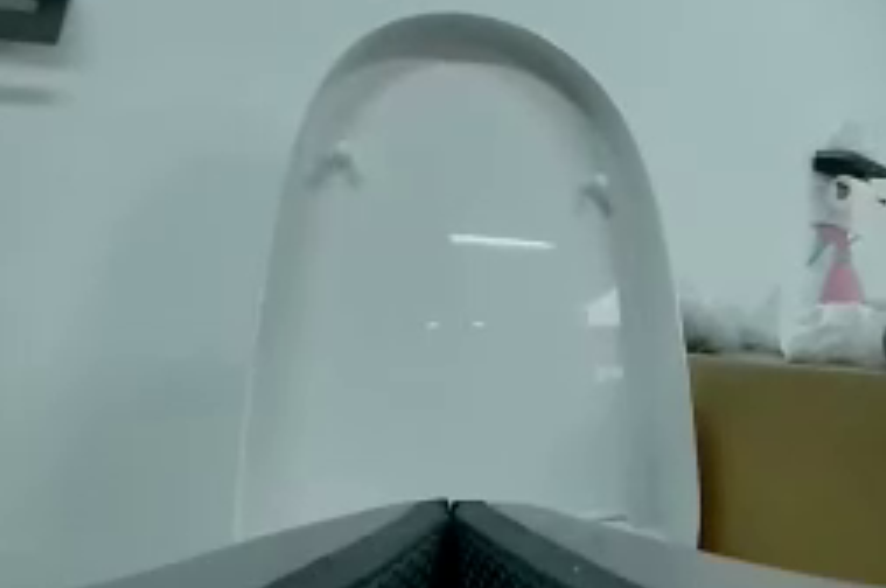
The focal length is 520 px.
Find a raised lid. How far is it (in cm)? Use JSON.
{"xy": [464, 271], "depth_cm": 49.3}
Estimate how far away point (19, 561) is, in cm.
54.6
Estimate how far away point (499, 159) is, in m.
0.53
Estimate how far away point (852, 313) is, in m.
0.54
